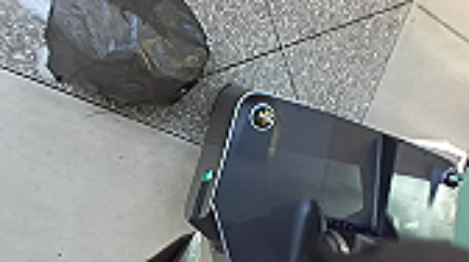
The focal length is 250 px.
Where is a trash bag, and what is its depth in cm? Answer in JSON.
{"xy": [132, 54], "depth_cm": 49.0}
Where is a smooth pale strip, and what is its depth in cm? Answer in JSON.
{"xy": [90, 168], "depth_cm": 70.2}
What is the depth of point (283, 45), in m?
0.830
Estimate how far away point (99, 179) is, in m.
0.709
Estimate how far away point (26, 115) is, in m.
0.650
